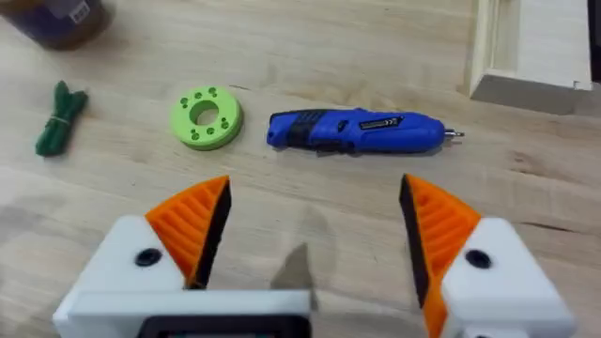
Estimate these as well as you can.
In camera coordinates, the dark green vegetable at <69, 102> has a depth of 18.2in.
The width across the blue screwdriver at <347, 130> works out to 1.9in.
Physically, the blue screwdriver at <347, 130> is about 8.9in in length.
The blue screwdriver at <347, 130> lies at a distance from the dark green vegetable at <69, 102> of about 14.8in.
